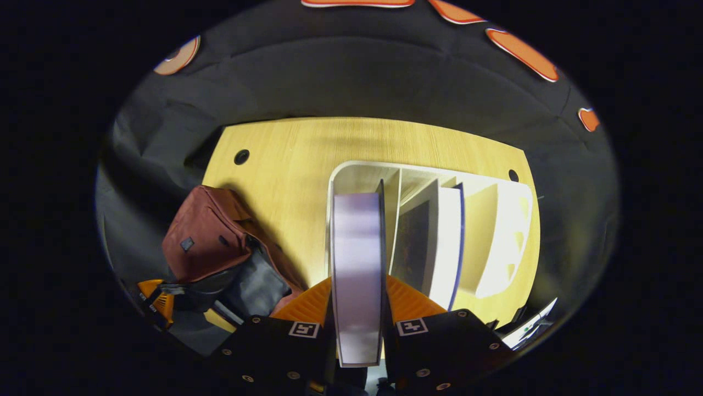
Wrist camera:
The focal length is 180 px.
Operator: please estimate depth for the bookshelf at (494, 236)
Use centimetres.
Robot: The bookshelf at (494, 236) sits about 20.7 cm away.
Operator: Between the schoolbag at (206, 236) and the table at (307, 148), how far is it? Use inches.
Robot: Best guess: 13.6 in.
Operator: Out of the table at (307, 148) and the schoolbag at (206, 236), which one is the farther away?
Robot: Probably the table.
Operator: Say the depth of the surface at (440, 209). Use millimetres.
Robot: Maybe 148 mm.
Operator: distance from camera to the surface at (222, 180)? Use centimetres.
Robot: The surface at (222, 180) sits about 40.7 cm away.
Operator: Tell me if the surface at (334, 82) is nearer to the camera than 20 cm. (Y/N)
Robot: N
